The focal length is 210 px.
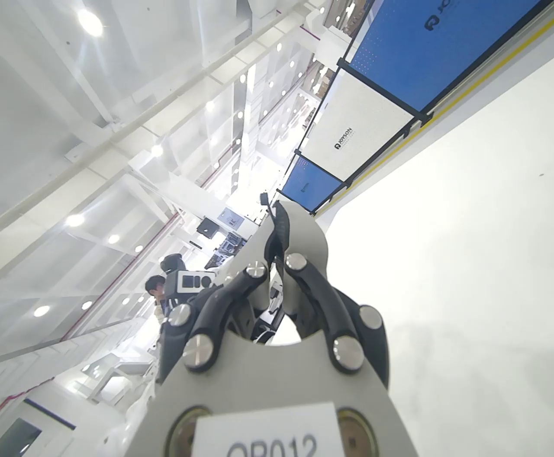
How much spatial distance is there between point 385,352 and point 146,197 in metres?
6.884

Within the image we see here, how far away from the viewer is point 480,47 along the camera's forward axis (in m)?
1.511

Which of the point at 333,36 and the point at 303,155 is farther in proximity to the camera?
the point at 333,36

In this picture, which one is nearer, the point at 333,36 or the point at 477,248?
the point at 477,248

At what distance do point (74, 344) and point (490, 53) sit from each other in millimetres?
10209

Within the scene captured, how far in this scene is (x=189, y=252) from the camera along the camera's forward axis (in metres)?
6.616

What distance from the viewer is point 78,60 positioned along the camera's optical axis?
3.479 meters

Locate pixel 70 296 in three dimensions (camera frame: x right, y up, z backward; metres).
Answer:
(-6.033, -2.255, -5.496)

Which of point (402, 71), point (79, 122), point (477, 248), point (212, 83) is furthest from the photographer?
point (212, 83)

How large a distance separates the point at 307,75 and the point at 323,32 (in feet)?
4.330

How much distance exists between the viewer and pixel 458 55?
63.04 inches

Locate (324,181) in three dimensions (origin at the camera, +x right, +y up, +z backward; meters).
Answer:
(0.793, 0.644, -3.387)

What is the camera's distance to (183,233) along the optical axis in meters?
6.707

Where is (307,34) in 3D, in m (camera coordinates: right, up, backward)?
(0.979, 6.542, -6.900)

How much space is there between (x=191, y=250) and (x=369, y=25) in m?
6.795

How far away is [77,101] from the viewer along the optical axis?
3756mm

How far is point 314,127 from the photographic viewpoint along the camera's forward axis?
275.0 cm

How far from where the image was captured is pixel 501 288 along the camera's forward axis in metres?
0.171

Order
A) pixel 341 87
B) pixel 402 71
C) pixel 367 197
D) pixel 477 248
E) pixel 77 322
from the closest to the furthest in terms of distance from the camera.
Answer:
pixel 477 248, pixel 367 197, pixel 402 71, pixel 341 87, pixel 77 322

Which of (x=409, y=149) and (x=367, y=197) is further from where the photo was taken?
(x=409, y=149)

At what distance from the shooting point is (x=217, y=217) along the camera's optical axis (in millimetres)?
5566

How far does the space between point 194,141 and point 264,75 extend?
10.904 feet

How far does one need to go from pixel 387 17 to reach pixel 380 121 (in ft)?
2.913
